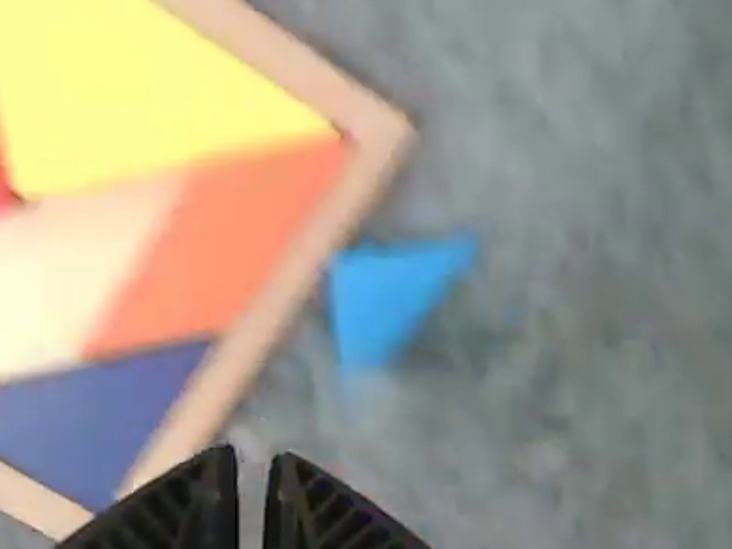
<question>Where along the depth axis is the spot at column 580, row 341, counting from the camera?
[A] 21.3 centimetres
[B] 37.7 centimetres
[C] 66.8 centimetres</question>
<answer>[A]</answer>
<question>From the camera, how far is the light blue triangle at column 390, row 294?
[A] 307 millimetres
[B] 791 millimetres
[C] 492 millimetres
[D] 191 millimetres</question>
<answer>[D]</answer>
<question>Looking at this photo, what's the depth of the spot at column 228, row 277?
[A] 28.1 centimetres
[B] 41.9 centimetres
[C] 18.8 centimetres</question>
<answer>[C]</answer>
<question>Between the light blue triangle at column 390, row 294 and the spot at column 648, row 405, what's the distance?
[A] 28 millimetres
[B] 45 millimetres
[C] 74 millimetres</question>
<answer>[C]</answer>
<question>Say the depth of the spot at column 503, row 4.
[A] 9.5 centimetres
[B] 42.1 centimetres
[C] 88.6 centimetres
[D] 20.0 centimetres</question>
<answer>[D]</answer>
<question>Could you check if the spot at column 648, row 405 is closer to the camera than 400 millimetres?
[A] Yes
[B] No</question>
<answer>[A]</answer>
